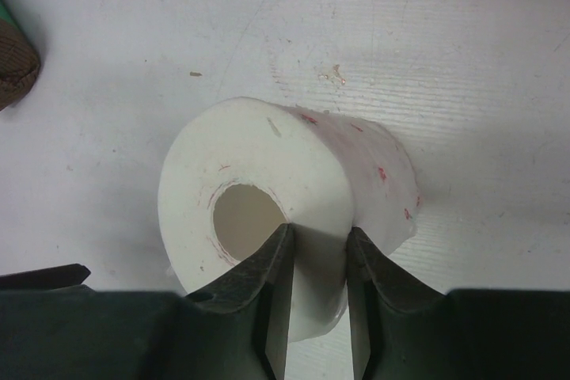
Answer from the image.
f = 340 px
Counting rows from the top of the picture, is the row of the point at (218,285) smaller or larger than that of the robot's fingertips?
larger
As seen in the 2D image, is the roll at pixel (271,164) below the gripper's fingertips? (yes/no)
no
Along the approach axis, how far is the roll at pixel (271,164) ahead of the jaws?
2.0 centimeters
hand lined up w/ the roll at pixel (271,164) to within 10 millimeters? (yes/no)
no
